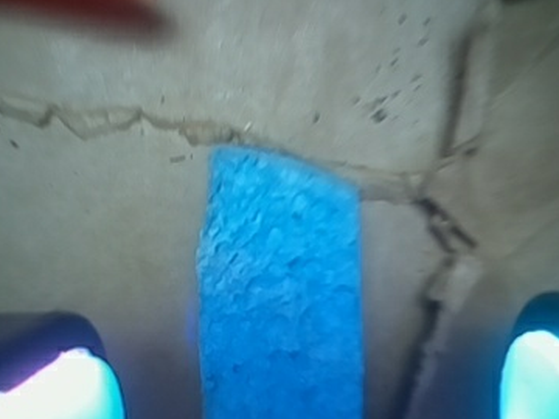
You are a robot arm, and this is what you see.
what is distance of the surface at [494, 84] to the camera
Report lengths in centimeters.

Approximately 9.3 centimetres

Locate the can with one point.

Not found

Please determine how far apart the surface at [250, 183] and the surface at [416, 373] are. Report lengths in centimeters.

Approximately 4.8 centimetres

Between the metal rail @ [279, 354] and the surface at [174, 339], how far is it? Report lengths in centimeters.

Metal rail not visible

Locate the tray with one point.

Not in the image

